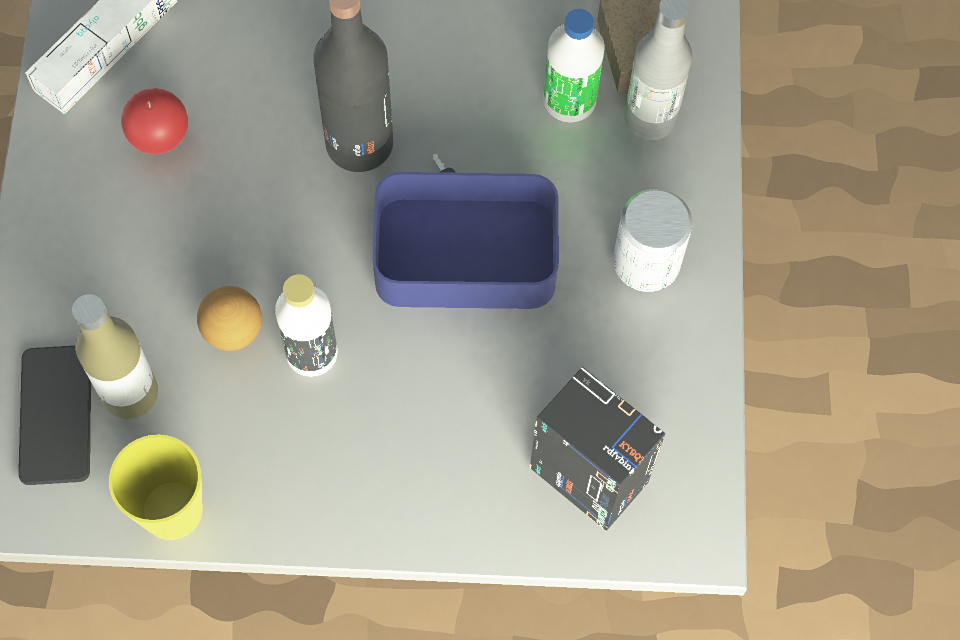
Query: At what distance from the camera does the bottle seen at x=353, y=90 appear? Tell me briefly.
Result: Approximately 1.82 m.
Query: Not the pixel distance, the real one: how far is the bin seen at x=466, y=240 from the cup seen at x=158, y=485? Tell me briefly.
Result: Around 0.42 m.
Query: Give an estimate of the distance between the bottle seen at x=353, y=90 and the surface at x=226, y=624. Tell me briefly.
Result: Around 0.93 m.
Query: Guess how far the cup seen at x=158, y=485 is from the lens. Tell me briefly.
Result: 1.84 m, roughly.
